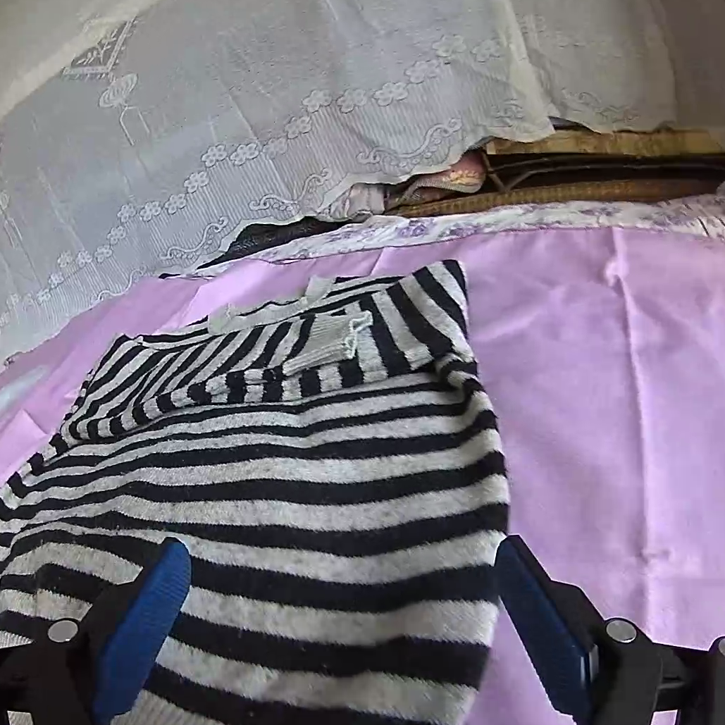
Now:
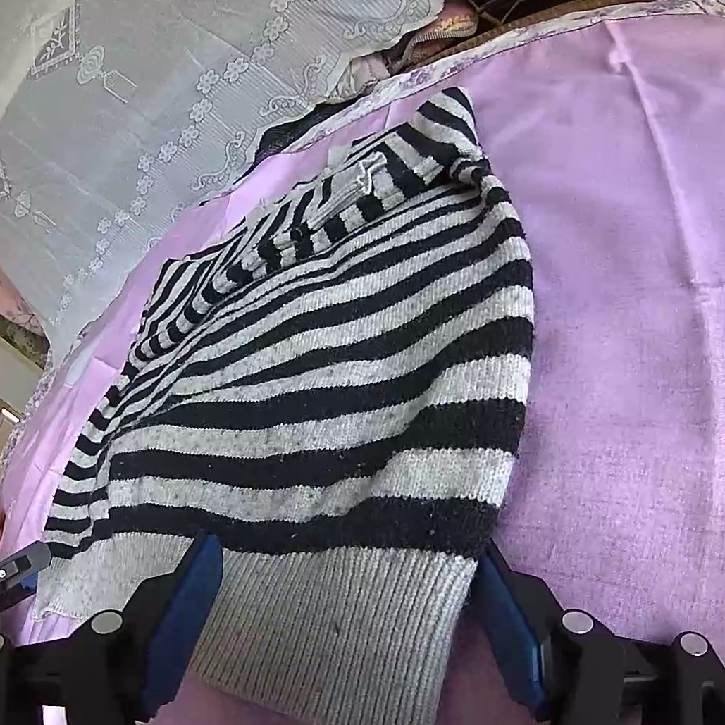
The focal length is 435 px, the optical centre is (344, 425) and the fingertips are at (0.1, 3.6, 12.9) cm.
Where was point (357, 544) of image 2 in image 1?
out of view
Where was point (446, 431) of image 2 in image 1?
[420, 664]
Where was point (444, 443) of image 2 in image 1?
[417, 674]
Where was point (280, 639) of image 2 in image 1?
out of view
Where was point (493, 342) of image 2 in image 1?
[470, 587]
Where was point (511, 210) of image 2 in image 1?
[497, 440]
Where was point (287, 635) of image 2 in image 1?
out of view
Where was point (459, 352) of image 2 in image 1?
[436, 588]
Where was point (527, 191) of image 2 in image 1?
[509, 412]
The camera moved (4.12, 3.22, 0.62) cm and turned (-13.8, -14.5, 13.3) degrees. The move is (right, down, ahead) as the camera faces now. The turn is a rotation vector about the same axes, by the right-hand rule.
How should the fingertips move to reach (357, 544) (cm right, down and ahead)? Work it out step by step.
In image 1: out of view, so can't triangulate
Estimated depth ≈ 12.0 cm
Right of the camera = (x - centre x) * depth / focal length = (357 - 344) * 12.0 / 435 = 0.4 cm
Down from the camera = (y - centre y) * depth / focal length = (544 - 425) * 12.0 / 435 = 3.3 cm
Offset = (right, down, depth) - fingertips = (0.4, 3.3, 12.0) - (0.1, 3.6, 12.9) = (0.3, -0.3, -0.9) cm
Would closing now pinch that exact spot? yes
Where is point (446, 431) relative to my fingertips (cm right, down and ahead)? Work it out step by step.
In image 1: (420, 664)
Lens distortion: too large to triangulate
Estimated depth ≈ 11.7 cm
Right of the camera = (x - centre x) * depth / focal length = (446 - 344) * 11.7 / 435 = 2.7 cm
Down from the camera = (y - centre y) * depth / focal length = (431 - 425) * 11.7 / 435 = 0.2 cm
Offset = (right, down, depth) - fingertips = (2.7, 0.2, 11.7) - (0.1, 3.6, 12.9) = (2.6, -3.4, -1.2) cm
Would closing now pinch that exact spot? no
